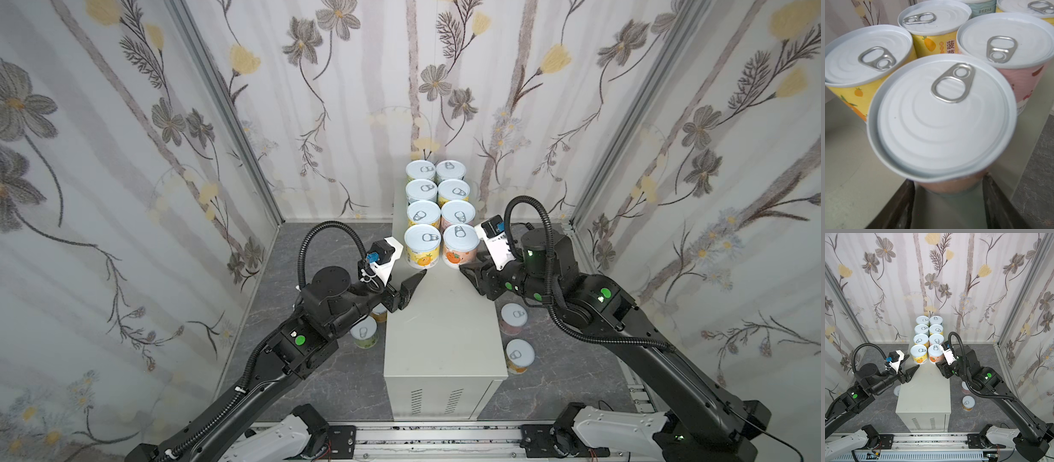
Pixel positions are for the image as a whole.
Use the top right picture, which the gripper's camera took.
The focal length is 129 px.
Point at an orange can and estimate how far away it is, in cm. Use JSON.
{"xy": [942, 122], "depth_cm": 6.8}
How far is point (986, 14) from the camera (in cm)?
12.2
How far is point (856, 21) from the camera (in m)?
0.548
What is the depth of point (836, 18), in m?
0.499
